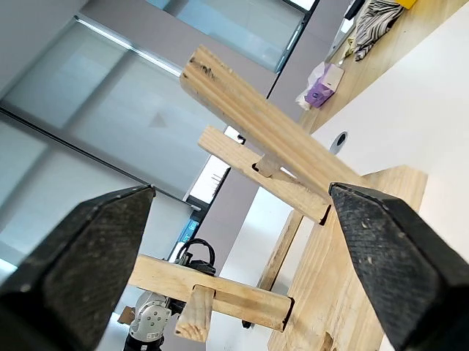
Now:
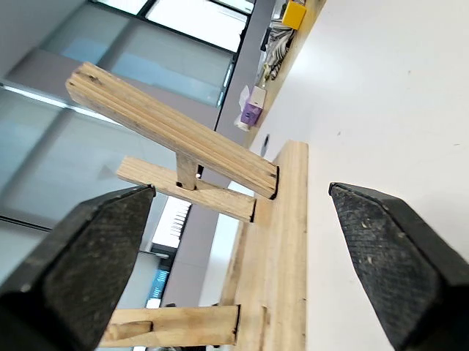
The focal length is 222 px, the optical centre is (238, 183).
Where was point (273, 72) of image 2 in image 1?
[361, 53]
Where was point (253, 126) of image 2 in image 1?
[318, 109]
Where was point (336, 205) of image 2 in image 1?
on the gripper
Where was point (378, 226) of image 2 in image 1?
on the gripper
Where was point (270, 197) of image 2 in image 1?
hidden
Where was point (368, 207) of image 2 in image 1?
on the gripper
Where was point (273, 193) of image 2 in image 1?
hidden
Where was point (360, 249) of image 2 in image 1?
on the gripper
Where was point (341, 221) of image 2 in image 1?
on the gripper
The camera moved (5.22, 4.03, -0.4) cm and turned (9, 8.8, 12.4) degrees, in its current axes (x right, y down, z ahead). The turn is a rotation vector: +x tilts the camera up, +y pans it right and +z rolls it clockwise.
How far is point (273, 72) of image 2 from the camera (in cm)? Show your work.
Same point in image 1: (361, 53)
Lens distortion: small
With the camera's turn undone = (361, 53) rotated by (-9, -8.8, -12.4) degrees = (290, 85)
Disparity in x = 290 - 273 = 17 px
Pixels from centre = 290 - 238 = 52 px
Depth = (focal length * move right - pixels from centre * move ahead) / disparity = (222 * 5.22 - 52 * (-0.4)) / 17 = (1158.84 - (-20.8)) / 17 = 1179.64 / 17 = 69.4 cm
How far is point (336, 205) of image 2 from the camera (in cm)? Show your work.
Same point in image 1: it moves with the camera, so can't triangulate
Estimated depth ~ 9.7 cm
